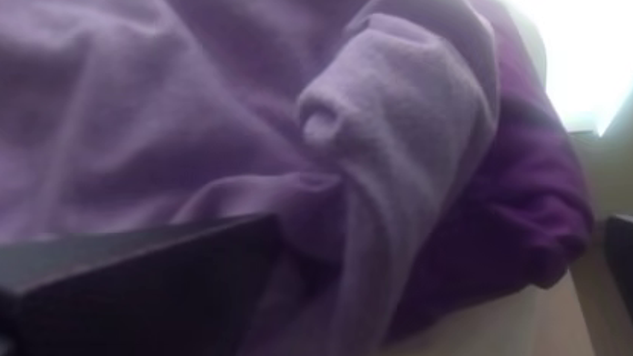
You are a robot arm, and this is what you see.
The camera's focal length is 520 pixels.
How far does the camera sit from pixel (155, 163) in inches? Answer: Approximately 5.1 inches.
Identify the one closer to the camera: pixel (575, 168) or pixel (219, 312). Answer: Pixel (219, 312).
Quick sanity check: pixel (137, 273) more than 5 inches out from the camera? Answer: Nope.
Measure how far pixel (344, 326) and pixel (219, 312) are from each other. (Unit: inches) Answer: Approximately 1.4 inches.
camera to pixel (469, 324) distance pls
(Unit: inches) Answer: Approximately 6.8 inches.
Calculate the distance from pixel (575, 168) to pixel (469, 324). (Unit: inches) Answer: Approximately 2.6 inches.
